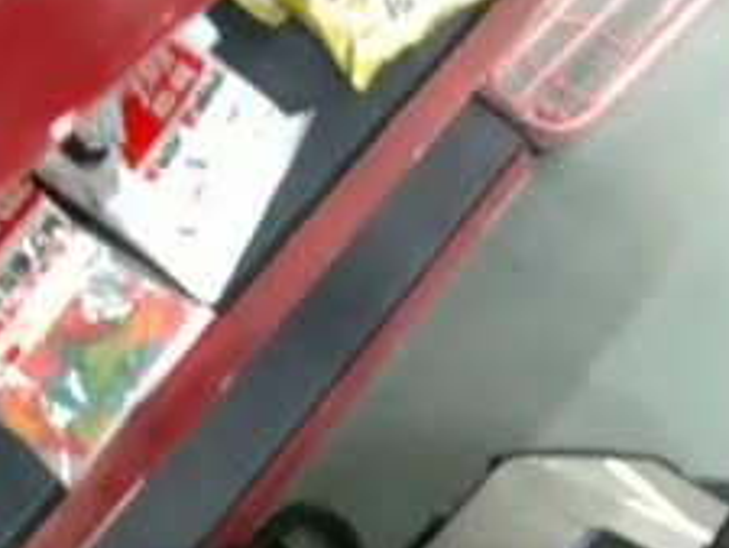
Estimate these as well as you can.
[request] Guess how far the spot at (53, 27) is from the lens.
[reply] 21.0 cm.
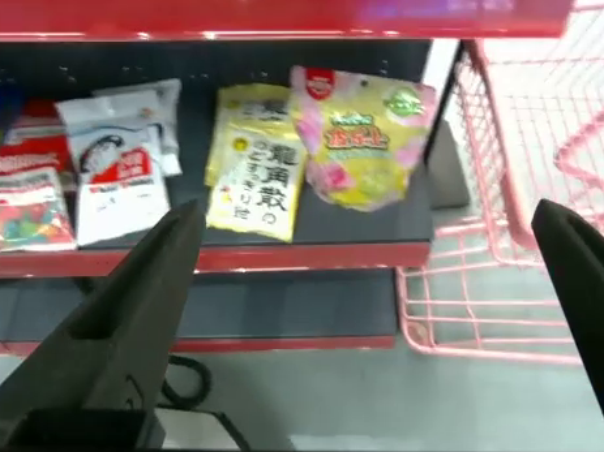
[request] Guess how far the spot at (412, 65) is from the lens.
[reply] 70.0 cm.
